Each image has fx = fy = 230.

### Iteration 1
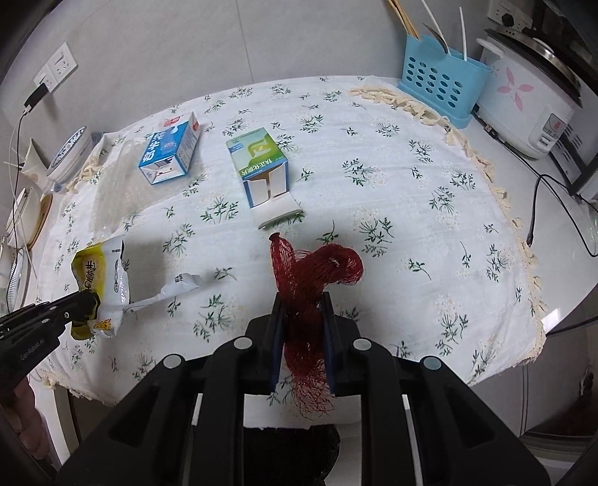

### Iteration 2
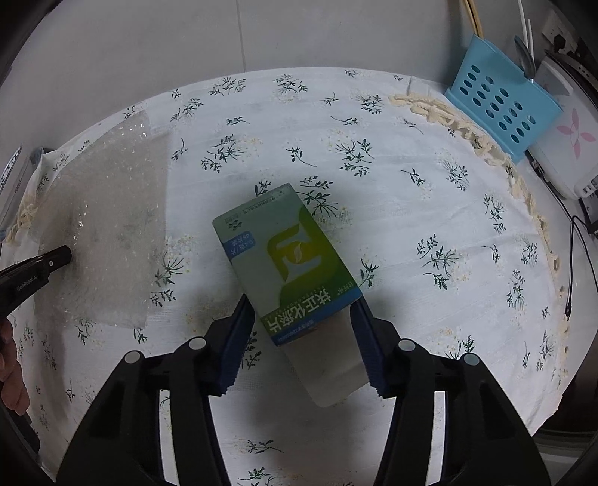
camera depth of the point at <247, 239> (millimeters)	112
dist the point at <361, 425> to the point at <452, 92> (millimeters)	414
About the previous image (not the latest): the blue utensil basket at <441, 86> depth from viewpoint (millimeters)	275
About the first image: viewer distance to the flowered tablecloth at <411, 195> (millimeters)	247
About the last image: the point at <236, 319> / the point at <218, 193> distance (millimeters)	119
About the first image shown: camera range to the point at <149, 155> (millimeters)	244
